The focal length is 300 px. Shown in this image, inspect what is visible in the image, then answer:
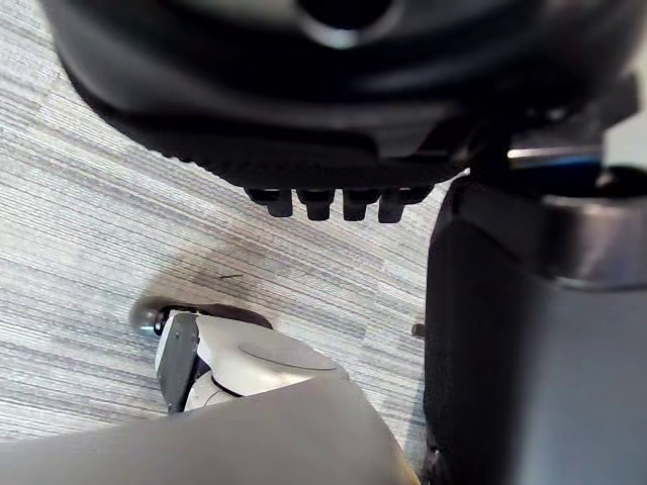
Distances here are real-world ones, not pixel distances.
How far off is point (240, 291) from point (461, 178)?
1.439 ft

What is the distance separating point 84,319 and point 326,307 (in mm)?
329

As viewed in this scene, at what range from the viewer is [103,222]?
39.8 cm

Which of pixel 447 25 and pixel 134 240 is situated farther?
pixel 134 240

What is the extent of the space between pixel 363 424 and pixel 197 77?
13.6cm

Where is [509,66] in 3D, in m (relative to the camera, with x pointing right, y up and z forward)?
(0.023, 0.026, 0.040)

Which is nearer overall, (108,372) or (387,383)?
(108,372)

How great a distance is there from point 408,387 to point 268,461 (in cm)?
53.1

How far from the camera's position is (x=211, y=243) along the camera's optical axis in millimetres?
446

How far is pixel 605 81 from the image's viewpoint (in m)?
0.039

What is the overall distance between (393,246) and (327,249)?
13.7cm

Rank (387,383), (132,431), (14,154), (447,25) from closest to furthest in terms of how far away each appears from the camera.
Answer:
(447,25)
(132,431)
(14,154)
(387,383)

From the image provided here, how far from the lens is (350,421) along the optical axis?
128 mm

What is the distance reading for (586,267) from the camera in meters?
0.037

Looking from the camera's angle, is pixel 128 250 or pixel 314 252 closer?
pixel 128 250

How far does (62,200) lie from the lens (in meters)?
0.382

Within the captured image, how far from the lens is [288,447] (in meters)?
0.100

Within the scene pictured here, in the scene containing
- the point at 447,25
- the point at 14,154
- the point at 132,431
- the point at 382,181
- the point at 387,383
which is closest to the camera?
the point at 447,25

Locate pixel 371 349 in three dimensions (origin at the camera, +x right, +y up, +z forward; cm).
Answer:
(6.4, -16.5, 53.8)

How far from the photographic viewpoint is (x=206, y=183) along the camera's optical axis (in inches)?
17.64

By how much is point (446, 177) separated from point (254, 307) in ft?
1.433

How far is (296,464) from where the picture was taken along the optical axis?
0.306 ft

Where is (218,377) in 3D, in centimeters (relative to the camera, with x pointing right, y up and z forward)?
(-7.7, -7.9, 19.9)
